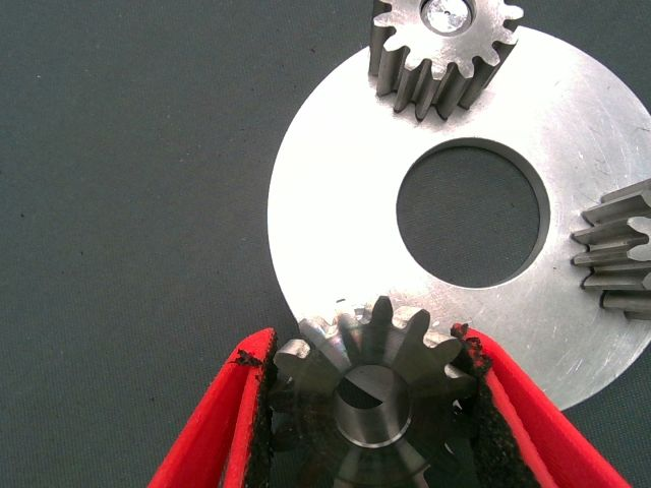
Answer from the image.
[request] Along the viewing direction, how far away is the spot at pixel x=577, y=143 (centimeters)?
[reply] 13 centimeters
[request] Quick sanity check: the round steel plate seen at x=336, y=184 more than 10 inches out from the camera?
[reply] no
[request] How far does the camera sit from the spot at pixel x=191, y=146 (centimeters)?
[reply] 14 centimeters
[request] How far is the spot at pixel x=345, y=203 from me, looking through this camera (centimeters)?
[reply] 13 centimeters
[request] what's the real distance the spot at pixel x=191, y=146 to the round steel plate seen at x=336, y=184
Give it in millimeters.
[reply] 55 millimeters
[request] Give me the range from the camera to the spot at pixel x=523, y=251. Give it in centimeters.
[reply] 14 centimeters
